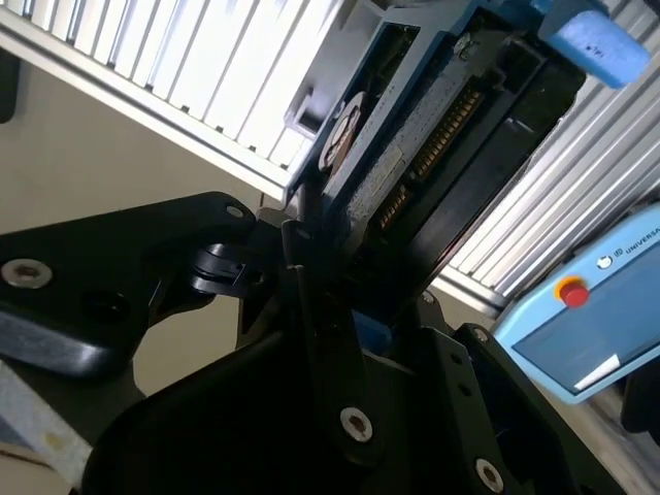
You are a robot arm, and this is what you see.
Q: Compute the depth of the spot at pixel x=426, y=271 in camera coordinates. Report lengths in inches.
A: approximately 4.5 in
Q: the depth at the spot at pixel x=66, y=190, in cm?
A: approximately 138.8 cm
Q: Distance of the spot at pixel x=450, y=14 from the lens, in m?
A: approximately 0.116 m
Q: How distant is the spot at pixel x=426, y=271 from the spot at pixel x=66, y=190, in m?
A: approximately 1.587 m
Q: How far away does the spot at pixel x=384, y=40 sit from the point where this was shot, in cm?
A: approximately 17.8 cm
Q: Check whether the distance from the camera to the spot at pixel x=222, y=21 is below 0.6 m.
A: yes
